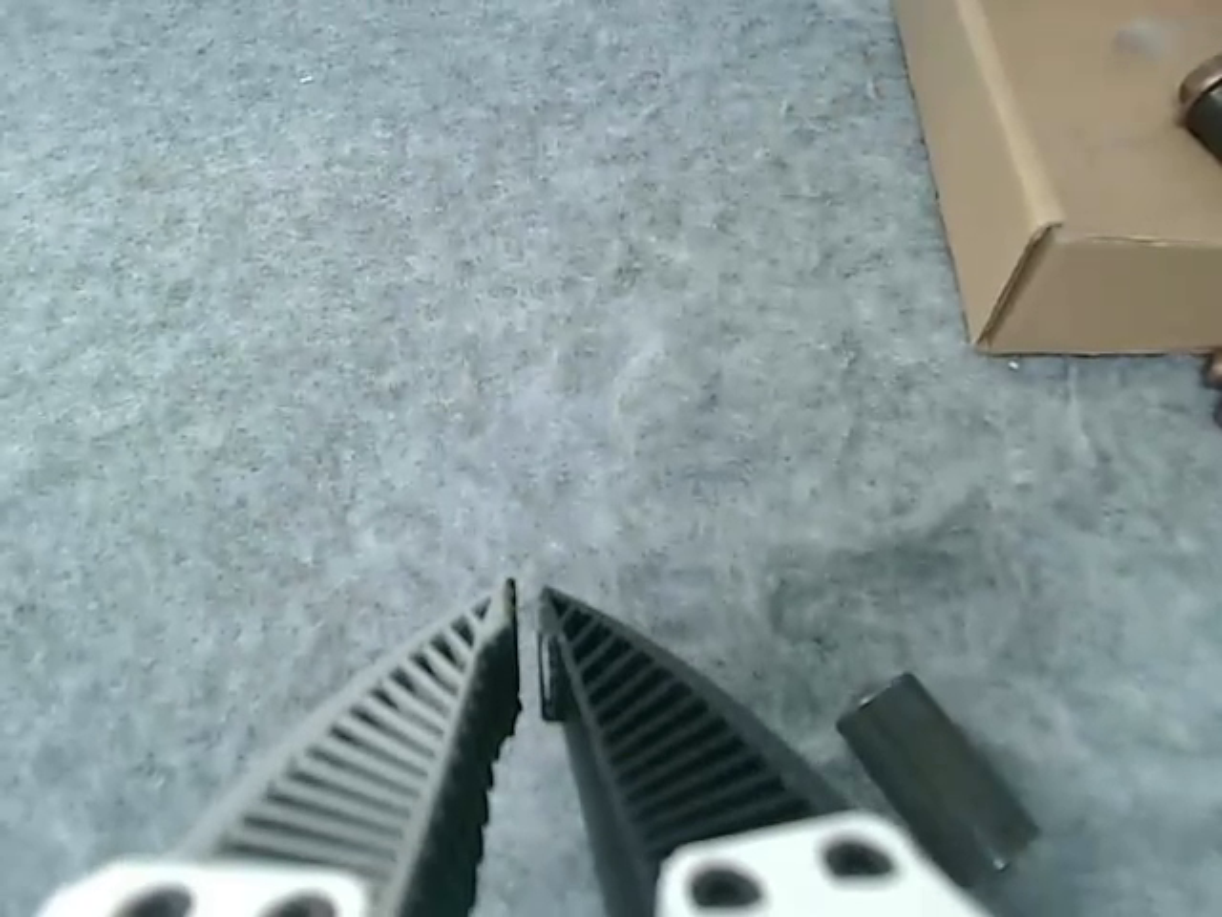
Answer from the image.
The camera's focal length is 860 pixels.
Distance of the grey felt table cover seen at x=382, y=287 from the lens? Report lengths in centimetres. About 22 cm
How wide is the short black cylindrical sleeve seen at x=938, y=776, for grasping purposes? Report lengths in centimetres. About 2 cm
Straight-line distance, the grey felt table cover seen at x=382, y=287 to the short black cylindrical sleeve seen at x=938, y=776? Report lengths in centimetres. About 17 cm
